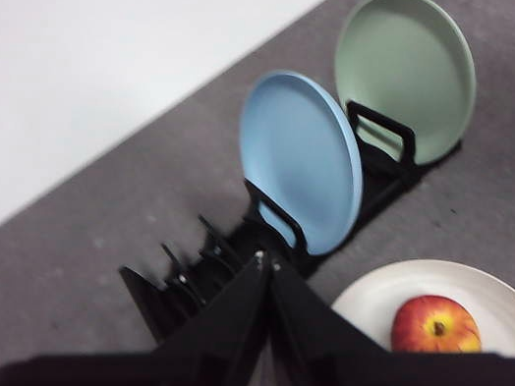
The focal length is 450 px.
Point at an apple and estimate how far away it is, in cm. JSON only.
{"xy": [431, 323], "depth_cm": 35.8}
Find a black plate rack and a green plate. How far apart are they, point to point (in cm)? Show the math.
Black plate rack: pixel (194, 284), depth: about 51.5 cm
Green plate: pixel (403, 58), depth: about 51.6 cm
Difference in the image plane: about 35.5 cm
Depth difference = 51.6 - 51.5 = 0.1 cm
Total distance = sqrt(difference in the image plane^2 + depth difference^2) = sqrt(35.5^2 + 0.1^2) = 35.5 cm
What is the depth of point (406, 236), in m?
0.50
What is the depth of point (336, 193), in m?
0.45
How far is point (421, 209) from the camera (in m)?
0.51
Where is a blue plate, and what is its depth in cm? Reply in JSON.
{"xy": [298, 142], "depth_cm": 49.6}
